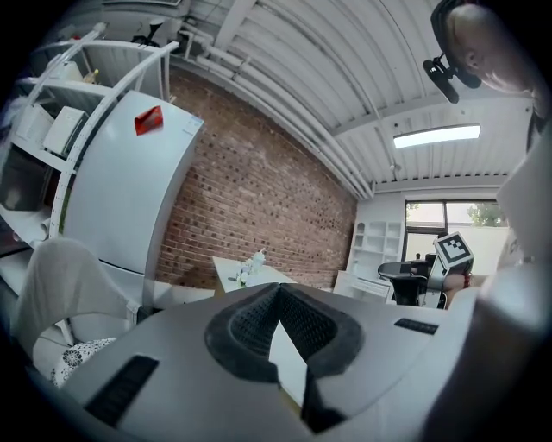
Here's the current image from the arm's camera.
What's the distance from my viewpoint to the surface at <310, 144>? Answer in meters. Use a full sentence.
The distance between the lens and the surface at <310, 144> is 1.79m.
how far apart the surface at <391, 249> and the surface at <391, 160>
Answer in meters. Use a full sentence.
The actual distance between the surface at <391, 249> and the surface at <391, 160> is close to 1.71m.
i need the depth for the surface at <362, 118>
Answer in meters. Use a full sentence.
The distance from the camera to the surface at <362, 118> comes out to 1.34m.
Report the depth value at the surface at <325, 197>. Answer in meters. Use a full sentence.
The z-distance from the camera to the surface at <325, 197> is 2.21m.
